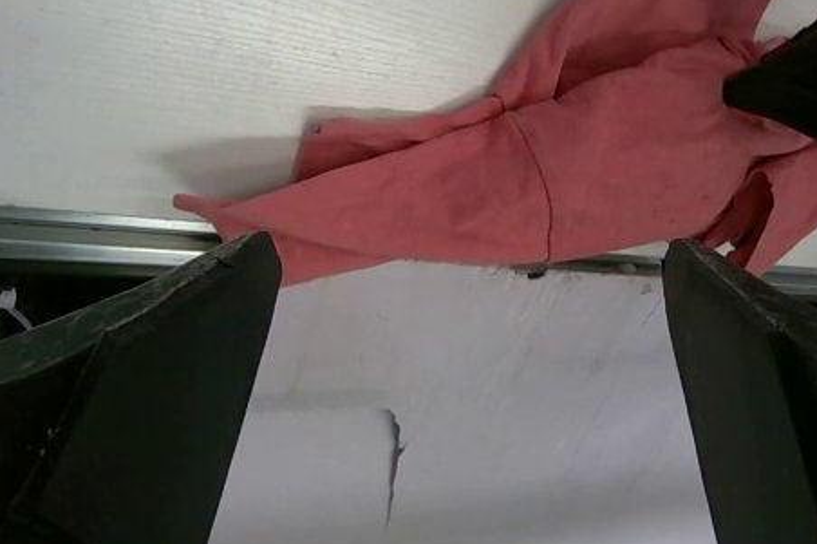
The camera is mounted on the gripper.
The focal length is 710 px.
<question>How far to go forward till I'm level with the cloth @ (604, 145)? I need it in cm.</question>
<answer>15.2 centimeters ahead.</answer>
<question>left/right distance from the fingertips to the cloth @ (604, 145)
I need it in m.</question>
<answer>Something like 0.060 meters to the right.</answer>
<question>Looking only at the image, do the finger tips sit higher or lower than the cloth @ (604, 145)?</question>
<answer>In the image, the finger tips appear lower than the cloth @ (604, 145).</answer>
